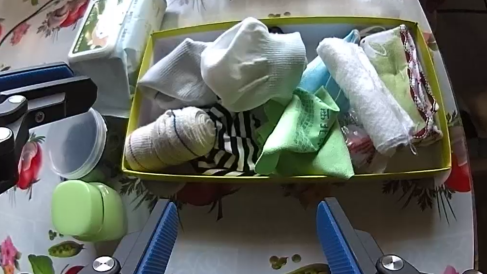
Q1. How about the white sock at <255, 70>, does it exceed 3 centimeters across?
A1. Yes

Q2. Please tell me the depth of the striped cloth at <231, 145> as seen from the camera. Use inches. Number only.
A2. 9.5

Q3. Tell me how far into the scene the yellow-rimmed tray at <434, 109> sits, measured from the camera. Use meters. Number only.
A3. 0.207

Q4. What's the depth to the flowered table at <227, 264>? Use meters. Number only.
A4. 0.235

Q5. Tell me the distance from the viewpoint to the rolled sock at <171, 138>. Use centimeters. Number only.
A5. 22.7

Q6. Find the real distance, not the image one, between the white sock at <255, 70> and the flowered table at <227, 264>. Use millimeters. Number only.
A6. 162

